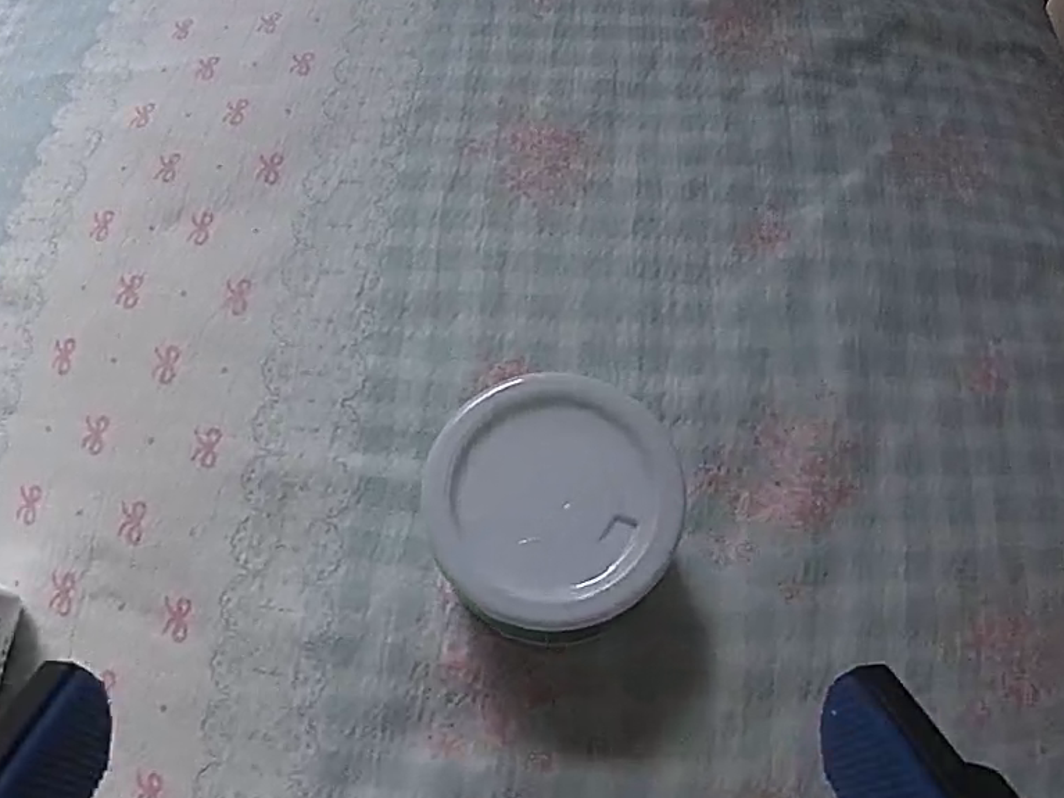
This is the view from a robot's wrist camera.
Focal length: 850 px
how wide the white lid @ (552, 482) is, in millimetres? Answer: 67 millimetres
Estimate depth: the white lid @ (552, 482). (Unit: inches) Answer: 8.7 inches
